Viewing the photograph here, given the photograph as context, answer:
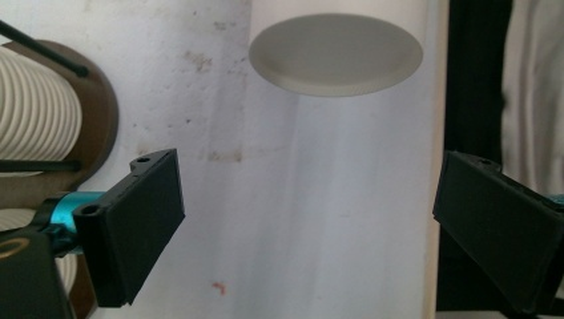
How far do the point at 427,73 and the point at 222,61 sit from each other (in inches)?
6.01

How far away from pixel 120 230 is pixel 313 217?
0.155 metres

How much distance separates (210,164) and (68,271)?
0.111 meters

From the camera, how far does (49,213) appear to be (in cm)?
7.2

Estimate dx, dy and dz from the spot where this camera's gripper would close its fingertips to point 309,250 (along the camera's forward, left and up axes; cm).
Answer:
(9.2, -1.0, -5.7)

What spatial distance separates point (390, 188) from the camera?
0.690 ft

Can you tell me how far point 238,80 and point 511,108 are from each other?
11.31 inches

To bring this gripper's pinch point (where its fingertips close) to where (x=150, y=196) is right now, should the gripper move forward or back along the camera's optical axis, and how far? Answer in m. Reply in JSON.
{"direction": "back", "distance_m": 0.034}

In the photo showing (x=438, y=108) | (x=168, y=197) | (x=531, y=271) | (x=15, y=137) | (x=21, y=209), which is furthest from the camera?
(x=438, y=108)

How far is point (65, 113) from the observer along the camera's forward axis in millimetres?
180

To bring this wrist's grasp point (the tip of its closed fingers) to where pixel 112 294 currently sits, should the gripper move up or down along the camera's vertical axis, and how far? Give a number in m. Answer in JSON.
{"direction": "down", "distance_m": 0.024}

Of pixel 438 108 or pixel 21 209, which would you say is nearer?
pixel 21 209

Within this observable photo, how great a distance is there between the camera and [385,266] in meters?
0.207

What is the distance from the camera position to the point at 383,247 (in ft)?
0.682

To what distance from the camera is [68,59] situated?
196 mm

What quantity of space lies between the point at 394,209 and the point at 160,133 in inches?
6.99

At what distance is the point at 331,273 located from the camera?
0.675 ft

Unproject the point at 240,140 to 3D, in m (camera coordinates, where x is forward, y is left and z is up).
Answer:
(0.208, 0.030, 0.014)

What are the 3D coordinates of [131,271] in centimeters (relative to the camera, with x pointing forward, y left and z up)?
(7.0, 3.7, -2.7)

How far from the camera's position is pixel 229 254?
0.204 metres

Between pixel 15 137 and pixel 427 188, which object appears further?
pixel 427 188

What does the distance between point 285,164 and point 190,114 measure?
77mm

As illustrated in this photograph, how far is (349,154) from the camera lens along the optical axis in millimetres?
210

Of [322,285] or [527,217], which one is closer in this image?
[527,217]

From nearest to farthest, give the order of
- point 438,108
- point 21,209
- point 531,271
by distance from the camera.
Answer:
point 531,271 → point 21,209 → point 438,108

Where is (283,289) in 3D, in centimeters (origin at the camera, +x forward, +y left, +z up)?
(20.4, -0.1, -9.2)

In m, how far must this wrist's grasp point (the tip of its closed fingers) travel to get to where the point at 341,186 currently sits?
0.102
